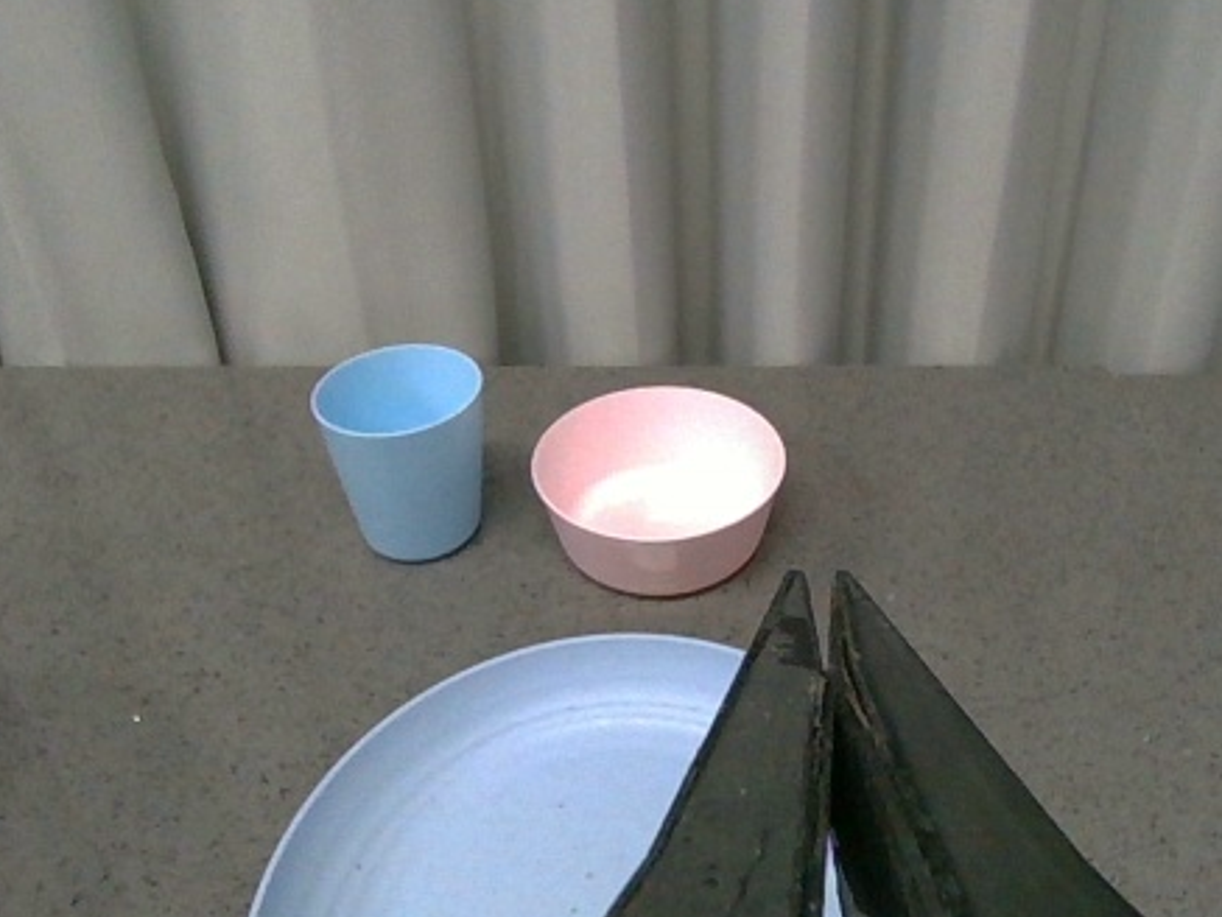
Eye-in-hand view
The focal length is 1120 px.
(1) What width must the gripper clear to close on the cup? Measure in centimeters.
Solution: Somewhere near 7 centimetres.
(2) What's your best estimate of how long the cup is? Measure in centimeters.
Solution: Maybe 10 centimetres.
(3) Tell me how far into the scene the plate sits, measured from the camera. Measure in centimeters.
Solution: It's 39 centimetres away.
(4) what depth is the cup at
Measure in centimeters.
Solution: The cup sits about 49 centimetres away.
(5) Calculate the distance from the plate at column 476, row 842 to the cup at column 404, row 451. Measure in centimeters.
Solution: About 17 centimetres, straight-line.
